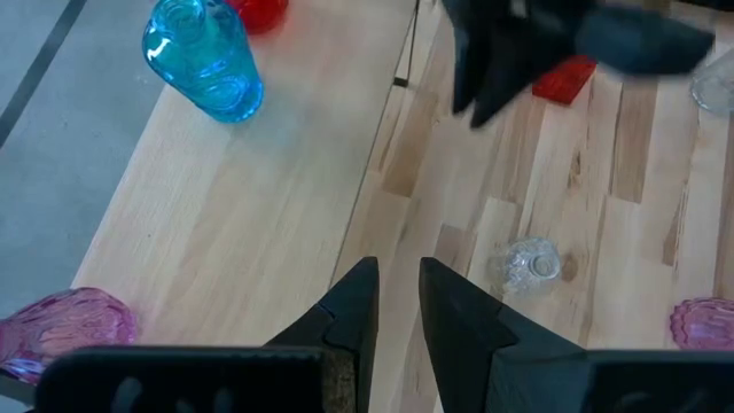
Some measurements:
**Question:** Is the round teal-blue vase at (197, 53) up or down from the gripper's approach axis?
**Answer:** up

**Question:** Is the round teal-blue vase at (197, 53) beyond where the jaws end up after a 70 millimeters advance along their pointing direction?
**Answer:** yes

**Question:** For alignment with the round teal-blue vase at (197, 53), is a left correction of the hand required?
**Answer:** yes

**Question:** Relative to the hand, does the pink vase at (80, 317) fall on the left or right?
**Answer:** left

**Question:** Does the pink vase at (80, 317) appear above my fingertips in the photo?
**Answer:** no

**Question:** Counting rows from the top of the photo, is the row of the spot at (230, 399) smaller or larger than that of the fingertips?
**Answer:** larger

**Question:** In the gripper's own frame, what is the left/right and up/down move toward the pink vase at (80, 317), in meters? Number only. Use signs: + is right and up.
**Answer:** [-0.194, -0.089]

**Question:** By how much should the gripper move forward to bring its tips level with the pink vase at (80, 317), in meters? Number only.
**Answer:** 0.099

